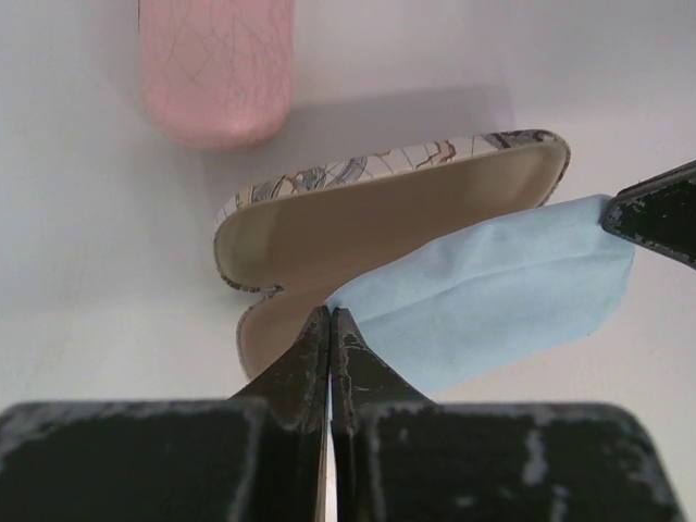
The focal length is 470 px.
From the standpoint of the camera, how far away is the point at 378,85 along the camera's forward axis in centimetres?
23.4

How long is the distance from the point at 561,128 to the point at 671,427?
187 millimetres

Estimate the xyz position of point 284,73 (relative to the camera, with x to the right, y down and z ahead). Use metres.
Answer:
(-0.027, -0.078, 0.195)

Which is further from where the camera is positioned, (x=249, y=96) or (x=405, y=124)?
(x=405, y=124)

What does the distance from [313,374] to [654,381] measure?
26.4 cm

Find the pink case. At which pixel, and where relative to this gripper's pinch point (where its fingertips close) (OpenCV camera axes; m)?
[215, 65], offset (-0.046, -0.094, 0.031)

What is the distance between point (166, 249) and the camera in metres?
0.207

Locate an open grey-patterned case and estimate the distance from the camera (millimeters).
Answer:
(362, 219), 208 millimeters

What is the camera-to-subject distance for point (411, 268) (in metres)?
0.157

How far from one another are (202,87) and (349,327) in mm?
116

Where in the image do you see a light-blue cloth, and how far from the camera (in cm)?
[493,294], 16.8 cm

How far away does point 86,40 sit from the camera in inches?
7.88

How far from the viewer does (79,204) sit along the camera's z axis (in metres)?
0.198

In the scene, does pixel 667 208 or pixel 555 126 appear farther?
pixel 555 126

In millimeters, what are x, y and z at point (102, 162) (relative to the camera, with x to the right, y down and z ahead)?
(-107, -43, 201)

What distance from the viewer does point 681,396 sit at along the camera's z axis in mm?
279

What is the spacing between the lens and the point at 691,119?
0.936 ft

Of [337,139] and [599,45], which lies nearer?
[337,139]

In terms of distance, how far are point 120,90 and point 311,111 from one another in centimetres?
8.6

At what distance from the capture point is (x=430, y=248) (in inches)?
6.24
